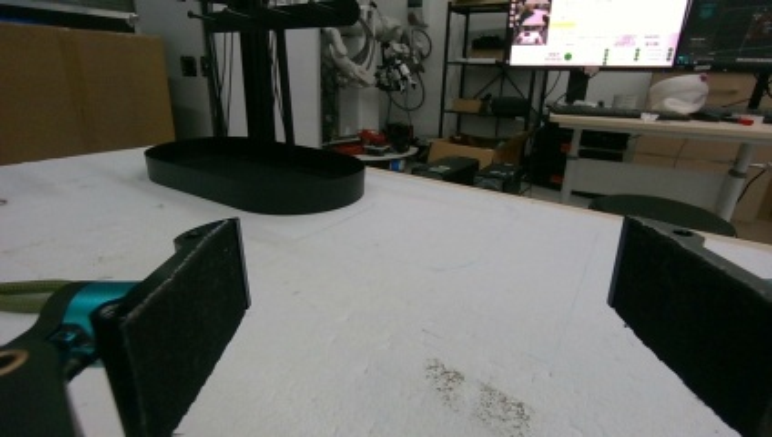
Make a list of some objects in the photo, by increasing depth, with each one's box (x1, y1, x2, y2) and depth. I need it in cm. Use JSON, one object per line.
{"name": "white desk", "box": [0, 151, 736, 437], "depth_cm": 23.4}
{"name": "black oval tray", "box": [146, 137, 364, 215], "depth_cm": 49.4}
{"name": "black round stool", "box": [588, 195, 737, 237], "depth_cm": 101.4}
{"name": "cardboard box", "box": [0, 24, 175, 164], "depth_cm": 122.3}
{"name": "computer monitor", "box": [676, 0, 772, 73], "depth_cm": 134.3}
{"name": "white helmet", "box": [648, 75, 708, 115], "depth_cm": 138.9}
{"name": "white desk", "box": [550, 115, 772, 220], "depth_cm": 141.4}
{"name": "computer monitor", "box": [506, 0, 688, 69], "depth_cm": 153.0}
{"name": "cardboard box", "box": [428, 131, 530, 168], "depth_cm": 241.8}
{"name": "cardboard box", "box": [452, 98, 482, 113], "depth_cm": 293.6}
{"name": "cardboard box", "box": [468, 49, 504, 60], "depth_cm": 293.8}

